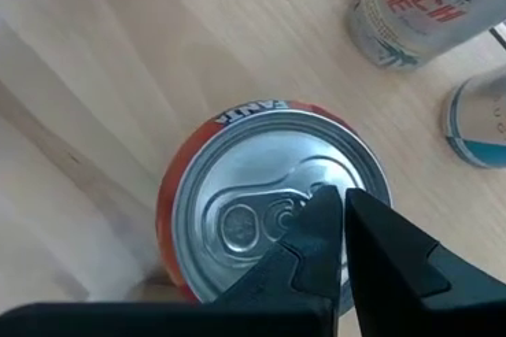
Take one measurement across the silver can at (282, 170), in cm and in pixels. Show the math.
Real span ≈ 6.0 cm
Edge pixels: (159, 238), (353, 133)
Span in pixels = √((353 − 159)² + (238 − 133)²) = 221 px
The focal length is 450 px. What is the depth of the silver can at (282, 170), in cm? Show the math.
Depth = focal length × real span / span in pixels = 450 × 6.0 / 221 = 12.2 cm
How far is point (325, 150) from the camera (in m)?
0.13
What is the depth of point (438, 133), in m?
0.25
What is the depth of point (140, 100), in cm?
22.1
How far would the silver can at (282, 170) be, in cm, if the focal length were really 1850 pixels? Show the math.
Depth = focal length × real span / span in pixels = 1850 × 6.0 / 221 = 50.2 cm
